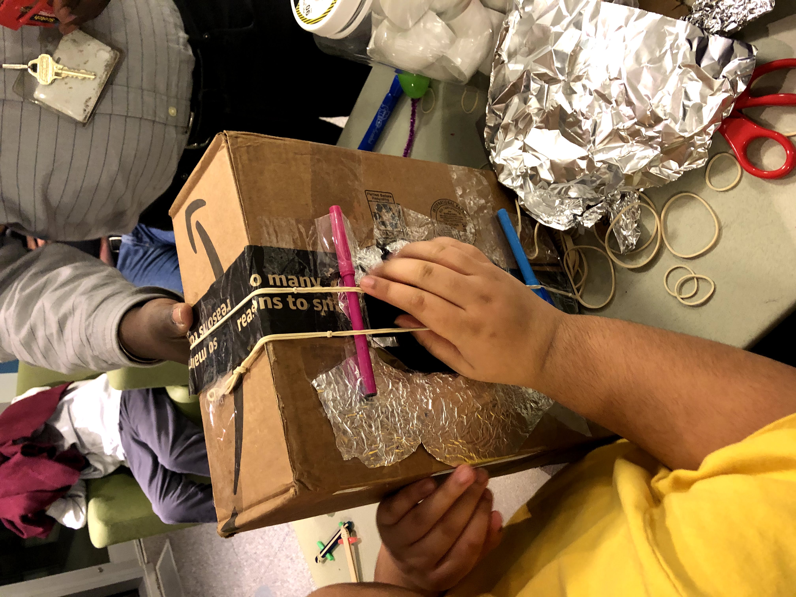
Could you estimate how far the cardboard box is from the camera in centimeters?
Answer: 38.0 centimetres or so.
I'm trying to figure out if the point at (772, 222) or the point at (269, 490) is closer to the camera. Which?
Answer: It's the point at (269, 490).
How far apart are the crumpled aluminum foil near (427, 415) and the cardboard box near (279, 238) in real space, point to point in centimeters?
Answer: Looks like 16.5 centimetres.
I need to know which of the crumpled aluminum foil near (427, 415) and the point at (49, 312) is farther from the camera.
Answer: The farther one is the point at (49, 312).
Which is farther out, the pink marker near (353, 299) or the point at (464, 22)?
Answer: The point at (464, 22) is further away.
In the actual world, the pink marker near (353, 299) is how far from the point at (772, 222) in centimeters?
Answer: About 34.0 centimetres.
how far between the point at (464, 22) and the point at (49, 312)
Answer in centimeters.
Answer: About 48.1 centimetres, straight-line.
